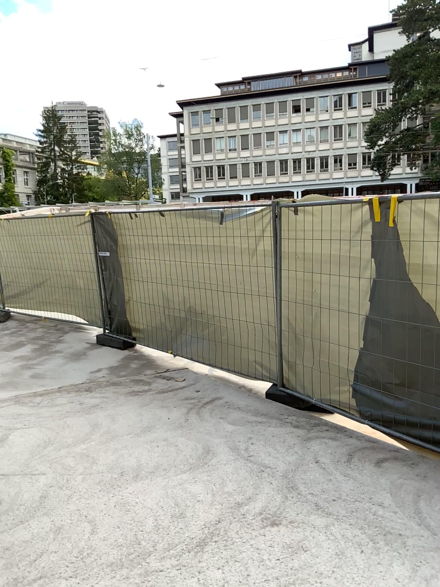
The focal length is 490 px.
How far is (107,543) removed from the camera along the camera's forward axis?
8.22ft

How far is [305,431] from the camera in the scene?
12.7 ft

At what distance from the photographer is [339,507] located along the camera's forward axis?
2.74 metres

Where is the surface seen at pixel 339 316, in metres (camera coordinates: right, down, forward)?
(1.05, 0.22, 4.33)

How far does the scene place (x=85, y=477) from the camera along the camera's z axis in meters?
3.26

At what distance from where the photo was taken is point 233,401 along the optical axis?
4.70 m

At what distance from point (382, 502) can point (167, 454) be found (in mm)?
1524

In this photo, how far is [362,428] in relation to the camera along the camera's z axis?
3891 mm

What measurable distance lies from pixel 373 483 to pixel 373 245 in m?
1.73

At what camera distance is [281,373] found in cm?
491

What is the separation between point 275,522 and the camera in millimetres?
2623

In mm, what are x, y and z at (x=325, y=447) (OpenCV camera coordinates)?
(756, 1124, 3535)

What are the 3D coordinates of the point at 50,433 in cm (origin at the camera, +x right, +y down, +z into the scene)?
(-143, 119, 409)

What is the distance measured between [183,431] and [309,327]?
1.53m

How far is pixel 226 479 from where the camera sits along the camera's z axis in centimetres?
312

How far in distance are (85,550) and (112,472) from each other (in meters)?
0.85

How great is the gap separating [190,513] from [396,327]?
2.04 metres
